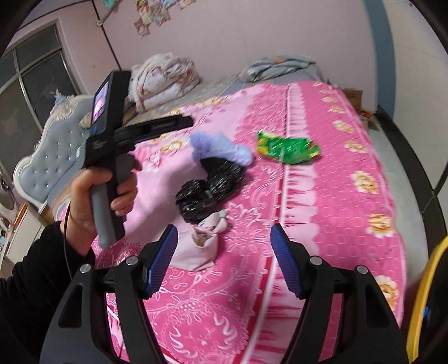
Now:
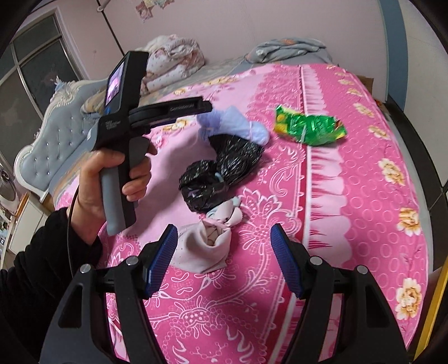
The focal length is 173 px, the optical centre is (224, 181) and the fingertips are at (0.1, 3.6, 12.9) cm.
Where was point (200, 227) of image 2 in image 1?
[192, 233]
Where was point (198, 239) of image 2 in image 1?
[191, 243]
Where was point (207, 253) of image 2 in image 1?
[198, 254]
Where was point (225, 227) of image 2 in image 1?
[212, 233]
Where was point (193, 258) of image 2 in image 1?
[187, 258]
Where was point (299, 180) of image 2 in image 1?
[276, 195]
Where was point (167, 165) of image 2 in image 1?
[166, 183]
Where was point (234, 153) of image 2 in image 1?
[221, 174]
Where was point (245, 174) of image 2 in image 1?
[230, 191]
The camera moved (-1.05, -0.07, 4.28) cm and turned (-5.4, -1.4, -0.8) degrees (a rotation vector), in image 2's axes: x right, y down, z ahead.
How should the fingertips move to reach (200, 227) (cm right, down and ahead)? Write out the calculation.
Match in image 1: (192, 233)
Lens distortion: small
Without the rotation = (192, 233) rotated by (5.4, 1.4, 0.8) degrees = (196, 215)
Disparity in y = 215 − 227 = -12 px
Pixels from centre = 215 − 181 = 34 px
Depth = (focal length × move down − pixels from centre × move ahead) ÷ disparity = (173 × (-0.07) − 34 × 4.28) ÷ (-12) = (-12.11 − 145.52) ÷ (-12) = -157.63 ÷ (-12) = 13.1 cm
Right of the camera ≈ -2.0 cm
Down from the camera ≈ 3.6 cm
Offset = (right, down, depth) − fingertips = (-2.0, 3.6, 13.1) − (0.1, 3.6, 12.9) = (-2.1, 0.0, 0.2) cm
Is that point where the fingertips would close? maybe
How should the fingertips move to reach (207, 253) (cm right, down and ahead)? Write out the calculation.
Match in image 1: (198, 254)
Lens distortion: small
Without the rotation = (198, 254) rotated by (5.4, 1.4, 0.8) degrees = (202, 235)
Disparity in y = 235 − 253 = -18 px
Pixels from centre = 235 − 181 = 54 px
Depth = (focal length × move down − pixels from centre × move ahead) ÷ disparity = (173 × (-0.07) − 54 × 4.28) ÷ (-18) = (-12.11 − 231.12) ÷ (-18) = -243.23 ÷ (-18) = 13.5 cm
Right of the camera ≈ -1.5 cm
Down from the camera ≈ 6.0 cm
Offset = (right, down, depth) − fingertips = (-1.5, 6.0, 13.5) − (0.1, 3.6, 12.9) = (-1.6, 2.4, 0.6) cm
Is that point where the fingertips would close? no
